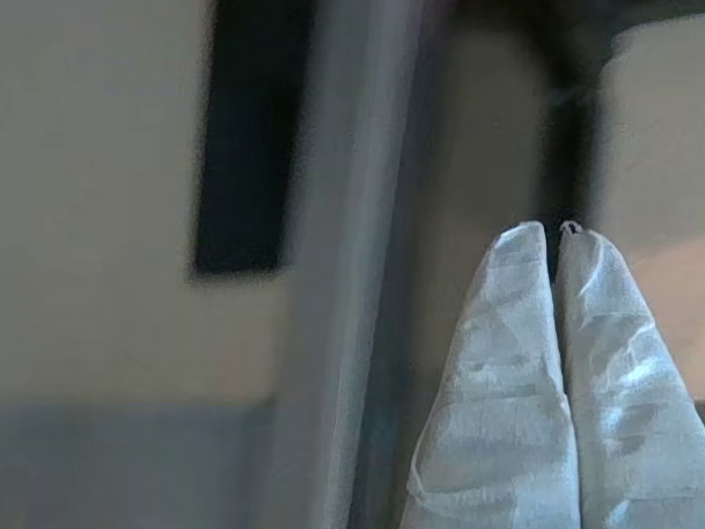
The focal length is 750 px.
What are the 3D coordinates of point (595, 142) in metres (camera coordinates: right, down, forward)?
(0.156, -0.078, 0.464)

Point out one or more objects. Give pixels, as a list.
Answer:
- open door (345,220)

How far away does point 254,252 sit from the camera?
0.60 metres

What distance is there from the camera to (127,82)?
692 millimetres

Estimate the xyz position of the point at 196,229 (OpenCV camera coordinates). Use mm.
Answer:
(-122, -27, 630)

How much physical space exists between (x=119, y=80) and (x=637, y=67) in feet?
1.47

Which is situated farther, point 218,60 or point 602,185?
point 218,60

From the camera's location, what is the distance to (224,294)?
609mm

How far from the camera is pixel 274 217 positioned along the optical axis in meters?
0.59

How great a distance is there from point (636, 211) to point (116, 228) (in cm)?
43.9

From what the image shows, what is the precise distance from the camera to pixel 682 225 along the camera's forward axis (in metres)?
0.45

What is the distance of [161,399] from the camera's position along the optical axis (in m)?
0.63

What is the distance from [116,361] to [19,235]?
17.5 cm

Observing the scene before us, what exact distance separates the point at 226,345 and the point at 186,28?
10.62 inches

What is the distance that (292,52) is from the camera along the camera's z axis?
0.59 metres

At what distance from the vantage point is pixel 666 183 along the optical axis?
17.82 inches

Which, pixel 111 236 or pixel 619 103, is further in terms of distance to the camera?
pixel 111 236
